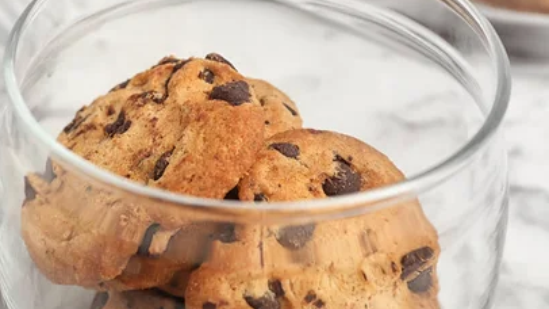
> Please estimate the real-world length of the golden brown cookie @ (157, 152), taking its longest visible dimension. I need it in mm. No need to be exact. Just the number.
55
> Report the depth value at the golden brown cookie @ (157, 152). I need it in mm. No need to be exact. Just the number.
333
